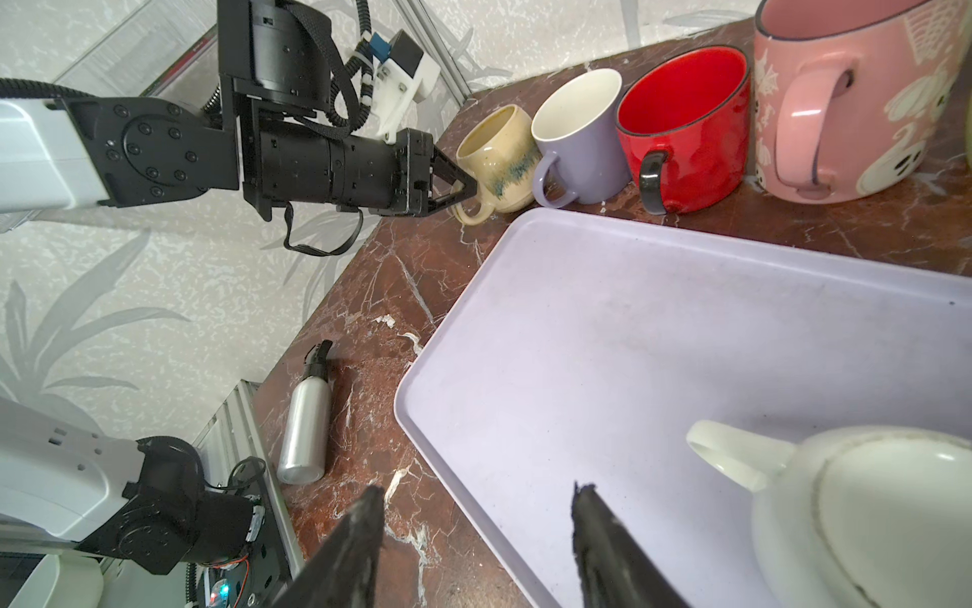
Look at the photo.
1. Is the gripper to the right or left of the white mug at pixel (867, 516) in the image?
left
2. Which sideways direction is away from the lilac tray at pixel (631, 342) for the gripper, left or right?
left
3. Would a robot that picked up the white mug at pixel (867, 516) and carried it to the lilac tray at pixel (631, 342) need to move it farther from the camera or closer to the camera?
farther
